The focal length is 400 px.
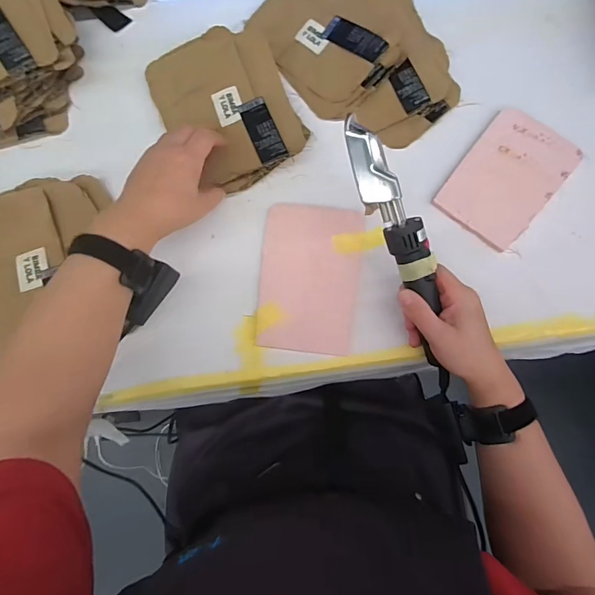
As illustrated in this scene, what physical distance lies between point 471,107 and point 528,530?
0.489 m

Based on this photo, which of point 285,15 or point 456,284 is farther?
point 285,15

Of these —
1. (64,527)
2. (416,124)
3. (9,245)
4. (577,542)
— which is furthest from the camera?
(416,124)

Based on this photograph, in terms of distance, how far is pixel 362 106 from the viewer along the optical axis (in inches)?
19.97

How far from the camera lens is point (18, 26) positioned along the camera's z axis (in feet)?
1.608

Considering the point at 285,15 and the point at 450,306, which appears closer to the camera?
the point at 450,306

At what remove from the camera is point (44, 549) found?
0.236 m

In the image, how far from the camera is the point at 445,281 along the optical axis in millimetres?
404

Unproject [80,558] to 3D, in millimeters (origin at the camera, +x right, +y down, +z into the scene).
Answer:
(-139, 168, 256)

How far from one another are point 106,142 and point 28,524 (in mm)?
465

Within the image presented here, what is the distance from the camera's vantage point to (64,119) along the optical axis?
542mm

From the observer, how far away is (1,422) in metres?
0.271

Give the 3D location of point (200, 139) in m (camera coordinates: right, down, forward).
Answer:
(-0.103, -0.167, 0.424)

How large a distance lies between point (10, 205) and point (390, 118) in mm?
480

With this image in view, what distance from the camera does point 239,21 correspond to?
0.566m

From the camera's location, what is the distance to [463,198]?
0.490 meters

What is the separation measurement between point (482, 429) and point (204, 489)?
349mm

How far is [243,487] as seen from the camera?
496 mm

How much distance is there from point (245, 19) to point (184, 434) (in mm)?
614

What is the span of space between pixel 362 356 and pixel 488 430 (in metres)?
0.145

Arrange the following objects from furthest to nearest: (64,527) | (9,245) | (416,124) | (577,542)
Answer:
(416,124)
(9,245)
(577,542)
(64,527)

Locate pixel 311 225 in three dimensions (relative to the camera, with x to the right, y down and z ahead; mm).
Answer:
(17, -89, 490)

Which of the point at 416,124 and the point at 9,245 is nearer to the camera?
the point at 9,245
